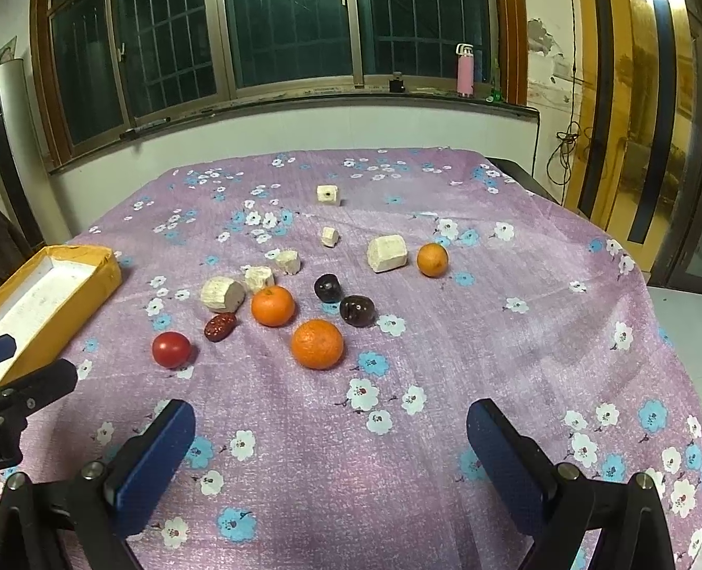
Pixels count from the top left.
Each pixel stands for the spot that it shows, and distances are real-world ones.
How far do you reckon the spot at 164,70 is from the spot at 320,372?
1.81 m
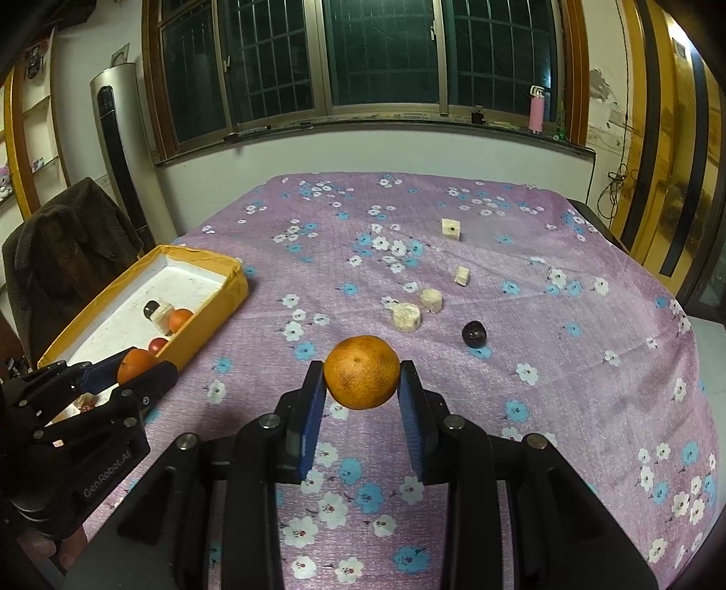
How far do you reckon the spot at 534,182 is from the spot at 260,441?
1.38 m
